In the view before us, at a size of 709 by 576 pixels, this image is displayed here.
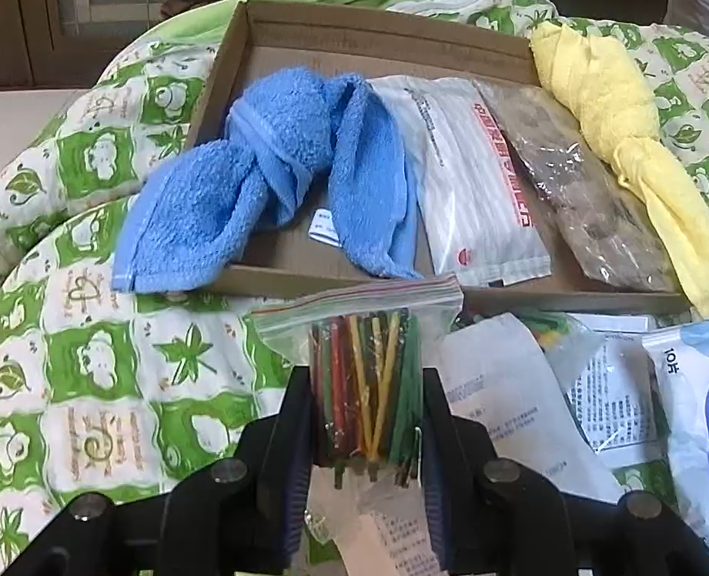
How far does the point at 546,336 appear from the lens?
204mm

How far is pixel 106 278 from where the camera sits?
0.674ft

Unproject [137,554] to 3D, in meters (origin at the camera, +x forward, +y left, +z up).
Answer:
(0.068, 0.038, -0.047)

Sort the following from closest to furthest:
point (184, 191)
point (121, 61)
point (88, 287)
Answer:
point (184, 191)
point (88, 287)
point (121, 61)

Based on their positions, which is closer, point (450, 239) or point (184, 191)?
point (184, 191)

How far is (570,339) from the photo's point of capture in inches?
8.11

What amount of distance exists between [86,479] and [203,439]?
1.98 inches

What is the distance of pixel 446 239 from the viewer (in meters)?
0.23

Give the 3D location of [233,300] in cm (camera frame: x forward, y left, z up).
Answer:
(21.2, 5.5, -0.6)

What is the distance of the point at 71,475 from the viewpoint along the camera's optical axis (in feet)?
0.48

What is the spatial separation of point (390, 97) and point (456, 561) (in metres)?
0.23

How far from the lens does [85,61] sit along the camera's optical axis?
0.99 metres

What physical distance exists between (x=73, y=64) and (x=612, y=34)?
123.2 centimetres

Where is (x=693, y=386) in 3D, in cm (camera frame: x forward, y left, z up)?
(16.3, -14.5, -4.5)

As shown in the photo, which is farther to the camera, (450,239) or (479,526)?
(450,239)

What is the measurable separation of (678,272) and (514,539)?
0.22 m

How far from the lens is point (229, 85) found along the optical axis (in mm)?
257

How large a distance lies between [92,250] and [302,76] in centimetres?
13.6

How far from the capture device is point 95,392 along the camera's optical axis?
0.17 meters

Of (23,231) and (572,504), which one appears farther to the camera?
(23,231)

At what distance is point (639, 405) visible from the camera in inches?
8.14

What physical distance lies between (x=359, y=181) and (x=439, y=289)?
4.77 inches

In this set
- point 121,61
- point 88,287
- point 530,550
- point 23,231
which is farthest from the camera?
point 121,61
